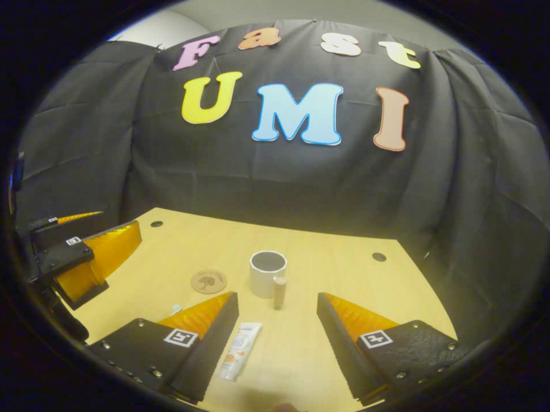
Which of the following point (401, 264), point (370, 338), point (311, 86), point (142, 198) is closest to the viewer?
point (370, 338)

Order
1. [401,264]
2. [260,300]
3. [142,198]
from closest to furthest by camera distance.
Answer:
[260,300] → [401,264] → [142,198]

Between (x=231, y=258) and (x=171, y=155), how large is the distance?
678 mm

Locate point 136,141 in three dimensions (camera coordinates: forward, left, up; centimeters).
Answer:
(79.7, 82.8, 44.1)

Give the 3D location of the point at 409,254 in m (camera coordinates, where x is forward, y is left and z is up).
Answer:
(0.684, -0.646, -0.261)

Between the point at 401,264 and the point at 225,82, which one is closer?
the point at 401,264

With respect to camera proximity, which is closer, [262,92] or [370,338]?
[370,338]

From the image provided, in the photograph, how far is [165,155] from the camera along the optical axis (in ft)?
2.607

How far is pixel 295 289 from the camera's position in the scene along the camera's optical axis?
39.2 centimetres

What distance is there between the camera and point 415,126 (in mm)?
518

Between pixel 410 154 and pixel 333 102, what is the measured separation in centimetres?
38.7

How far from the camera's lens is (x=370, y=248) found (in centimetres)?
56.1

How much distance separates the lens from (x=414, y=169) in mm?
578

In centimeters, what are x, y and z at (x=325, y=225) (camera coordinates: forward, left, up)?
(73.7, -21.0, -9.2)

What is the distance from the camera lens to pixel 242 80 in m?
0.623

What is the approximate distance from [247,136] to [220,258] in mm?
539

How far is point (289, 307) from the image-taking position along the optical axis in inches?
13.25

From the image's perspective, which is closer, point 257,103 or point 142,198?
point 257,103

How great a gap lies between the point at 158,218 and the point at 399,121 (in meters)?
1.091

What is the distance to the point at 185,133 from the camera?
74.0 centimetres

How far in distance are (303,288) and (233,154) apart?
632 millimetres

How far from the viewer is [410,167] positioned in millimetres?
582

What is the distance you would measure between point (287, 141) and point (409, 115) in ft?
1.787
